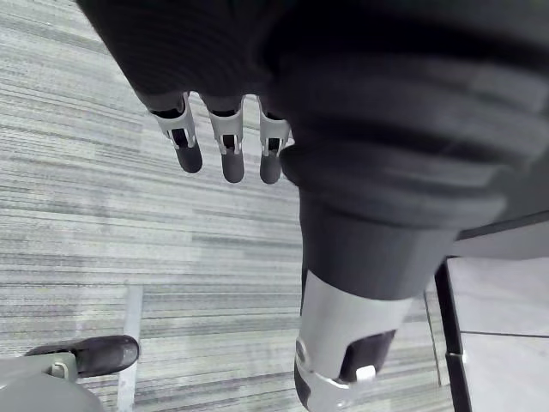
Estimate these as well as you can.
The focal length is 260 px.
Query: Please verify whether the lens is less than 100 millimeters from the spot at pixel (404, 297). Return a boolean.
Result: true
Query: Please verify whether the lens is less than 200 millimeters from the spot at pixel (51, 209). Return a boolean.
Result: false
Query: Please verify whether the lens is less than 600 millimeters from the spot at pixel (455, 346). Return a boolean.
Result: false
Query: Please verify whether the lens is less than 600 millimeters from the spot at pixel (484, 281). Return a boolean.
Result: false
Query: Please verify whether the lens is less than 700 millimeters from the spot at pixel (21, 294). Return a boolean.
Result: true
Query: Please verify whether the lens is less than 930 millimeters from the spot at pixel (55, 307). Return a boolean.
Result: true
